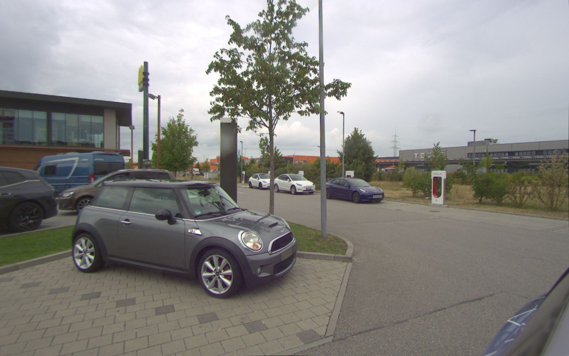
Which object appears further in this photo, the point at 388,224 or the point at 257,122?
the point at 388,224

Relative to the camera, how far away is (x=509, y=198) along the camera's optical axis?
16437mm

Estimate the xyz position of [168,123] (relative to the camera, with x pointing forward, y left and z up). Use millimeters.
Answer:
(17395, 6644, 2922)

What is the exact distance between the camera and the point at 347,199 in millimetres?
18623

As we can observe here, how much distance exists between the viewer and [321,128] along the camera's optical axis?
6.57m

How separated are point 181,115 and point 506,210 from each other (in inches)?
694

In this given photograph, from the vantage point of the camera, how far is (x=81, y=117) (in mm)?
33992

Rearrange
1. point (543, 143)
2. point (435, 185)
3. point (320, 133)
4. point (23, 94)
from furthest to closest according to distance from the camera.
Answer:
point (543, 143), point (23, 94), point (435, 185), point (320, 133)

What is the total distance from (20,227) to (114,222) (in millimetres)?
5026

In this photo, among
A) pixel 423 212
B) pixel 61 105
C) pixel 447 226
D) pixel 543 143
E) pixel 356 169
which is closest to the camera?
pixel 447 226

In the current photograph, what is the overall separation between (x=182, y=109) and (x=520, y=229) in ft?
56.6

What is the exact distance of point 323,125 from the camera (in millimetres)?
6593

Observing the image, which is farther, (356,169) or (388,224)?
(356,169)

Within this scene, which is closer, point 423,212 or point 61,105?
point 423,212

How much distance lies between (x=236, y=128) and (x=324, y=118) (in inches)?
129

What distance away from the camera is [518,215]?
11803 mm

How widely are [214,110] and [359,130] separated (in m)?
23.8

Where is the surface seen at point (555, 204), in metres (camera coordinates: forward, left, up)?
(12.86, -12.03, -1.25)

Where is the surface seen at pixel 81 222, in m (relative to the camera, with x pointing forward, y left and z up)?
(4.57, 3.09, -0.72)

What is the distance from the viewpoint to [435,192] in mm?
15440

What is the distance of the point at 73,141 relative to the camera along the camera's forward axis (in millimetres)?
33741

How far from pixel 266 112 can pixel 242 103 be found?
70 cm

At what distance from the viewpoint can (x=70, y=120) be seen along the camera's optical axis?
33677mm
